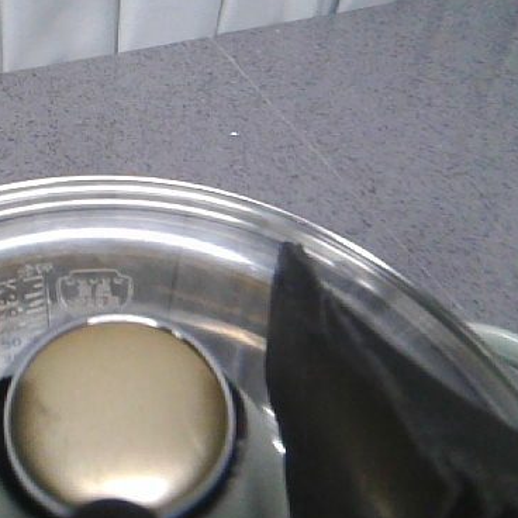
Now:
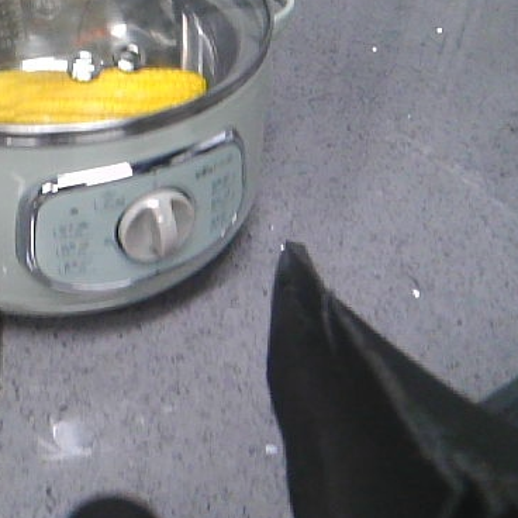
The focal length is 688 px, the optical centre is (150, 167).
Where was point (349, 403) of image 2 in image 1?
on the gripper
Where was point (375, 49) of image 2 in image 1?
out of view
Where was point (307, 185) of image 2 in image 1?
out of view
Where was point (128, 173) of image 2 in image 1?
out of view
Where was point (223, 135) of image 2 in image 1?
out of view
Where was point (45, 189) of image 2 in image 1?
out of view
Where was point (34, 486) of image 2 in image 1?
out of view
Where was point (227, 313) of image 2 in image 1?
out of view
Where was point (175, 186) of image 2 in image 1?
out of view
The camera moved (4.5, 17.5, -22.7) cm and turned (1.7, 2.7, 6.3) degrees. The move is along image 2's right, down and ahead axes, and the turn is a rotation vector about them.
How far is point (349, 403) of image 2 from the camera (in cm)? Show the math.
Match in image 1: it moves with the camera, so can't triangulate
Estimated depth ≈ 9.0 cm
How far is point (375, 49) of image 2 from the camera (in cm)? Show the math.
Match in image 1: out of view, so can't triangulate
Estimated depth ≈ 62.5 cm
